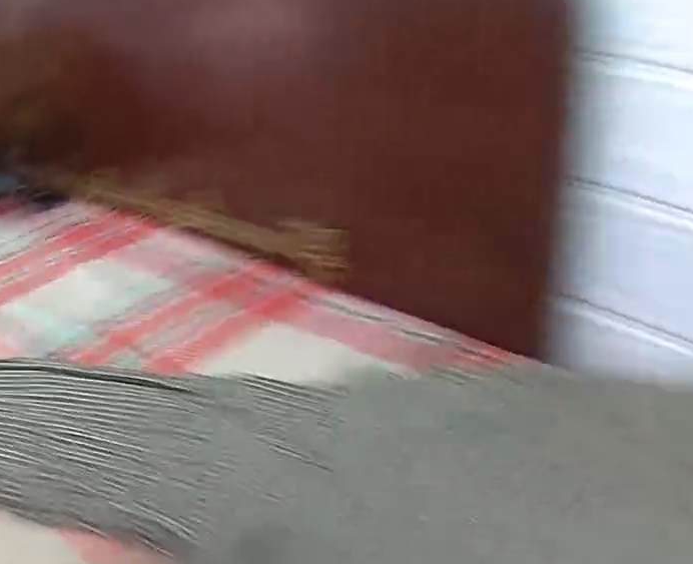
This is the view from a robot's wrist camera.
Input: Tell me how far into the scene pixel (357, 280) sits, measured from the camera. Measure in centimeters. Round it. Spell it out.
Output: fifty-three centimetres
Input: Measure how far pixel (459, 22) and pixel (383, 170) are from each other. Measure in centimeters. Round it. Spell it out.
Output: twelve centimetres
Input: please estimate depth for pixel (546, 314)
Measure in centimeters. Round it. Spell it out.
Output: forty-seven centimetres
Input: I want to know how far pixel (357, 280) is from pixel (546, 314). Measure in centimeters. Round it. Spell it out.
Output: fourteen centimetres
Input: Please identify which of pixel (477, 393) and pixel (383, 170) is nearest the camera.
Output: pixel (477, 393)
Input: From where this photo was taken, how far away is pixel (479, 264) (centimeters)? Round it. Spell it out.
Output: forty-seven centimetres
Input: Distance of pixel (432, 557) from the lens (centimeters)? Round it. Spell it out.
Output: thirty centimetres
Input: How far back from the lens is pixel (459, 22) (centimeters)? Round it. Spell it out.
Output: forty-one centimetres
